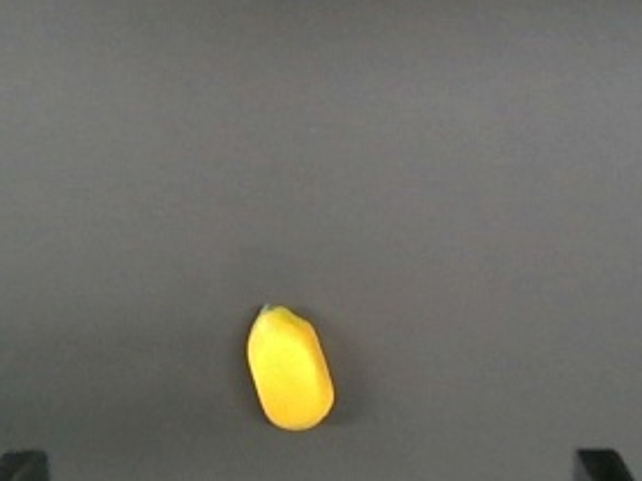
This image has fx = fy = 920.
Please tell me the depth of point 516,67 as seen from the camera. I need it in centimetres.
The range from the camera to point 516,67 is 59 centimetres.
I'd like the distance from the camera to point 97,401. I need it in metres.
The z-distance from the camera to point 97,401 is 0.64 metres.
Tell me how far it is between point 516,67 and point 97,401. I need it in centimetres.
Measured point to point, point 516,67 and point 97,401 are 36 centimetres apart.
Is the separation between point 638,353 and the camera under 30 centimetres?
no
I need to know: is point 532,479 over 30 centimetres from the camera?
yes
